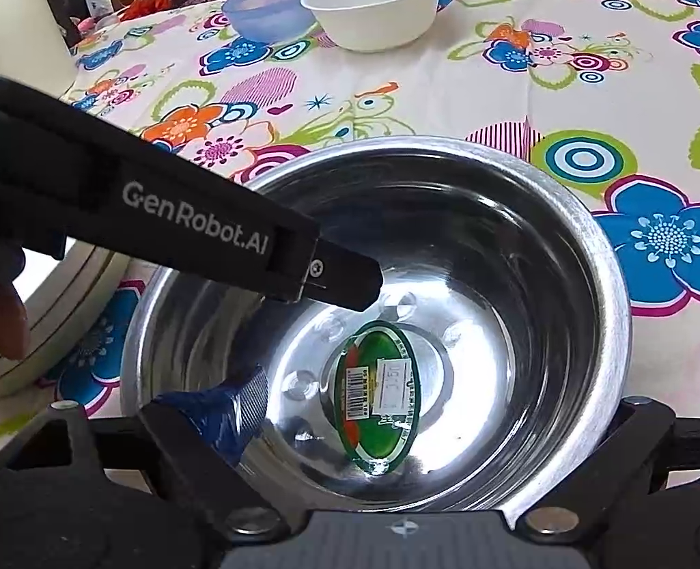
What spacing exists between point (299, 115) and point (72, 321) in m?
0.191

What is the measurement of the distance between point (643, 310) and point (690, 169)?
9.6 centimetres

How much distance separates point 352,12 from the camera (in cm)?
31.1

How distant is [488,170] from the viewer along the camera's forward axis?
137mm

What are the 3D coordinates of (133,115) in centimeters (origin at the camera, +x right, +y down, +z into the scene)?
(-18.8, -13.9, 39.1)

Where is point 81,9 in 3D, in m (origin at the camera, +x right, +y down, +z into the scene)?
(-1.215, -1.152, 1.768)

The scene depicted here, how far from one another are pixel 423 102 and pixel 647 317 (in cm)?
19.0

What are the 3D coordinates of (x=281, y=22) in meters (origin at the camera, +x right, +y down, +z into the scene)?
(-0.062, -0.218, 0.387)

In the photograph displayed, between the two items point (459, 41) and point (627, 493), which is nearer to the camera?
point (627, 493)

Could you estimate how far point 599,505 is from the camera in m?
0.058

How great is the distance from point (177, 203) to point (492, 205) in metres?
0.093

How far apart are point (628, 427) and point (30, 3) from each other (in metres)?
0.630

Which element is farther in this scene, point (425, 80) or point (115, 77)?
point (115, 77)

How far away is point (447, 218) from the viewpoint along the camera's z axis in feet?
0.497

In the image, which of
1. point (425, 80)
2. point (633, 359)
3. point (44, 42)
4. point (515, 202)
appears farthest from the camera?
point (44, 42)

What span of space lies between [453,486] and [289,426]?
52 millimetres

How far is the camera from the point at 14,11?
405 millimetres

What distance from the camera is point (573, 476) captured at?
0.065 m

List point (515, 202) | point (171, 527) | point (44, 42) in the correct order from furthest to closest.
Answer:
point (44, 42)
point (515, 202)
point (171, 527)

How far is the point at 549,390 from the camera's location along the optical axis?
0.122 metres

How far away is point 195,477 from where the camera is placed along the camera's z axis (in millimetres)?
69

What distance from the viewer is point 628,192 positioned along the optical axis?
0.208 meters
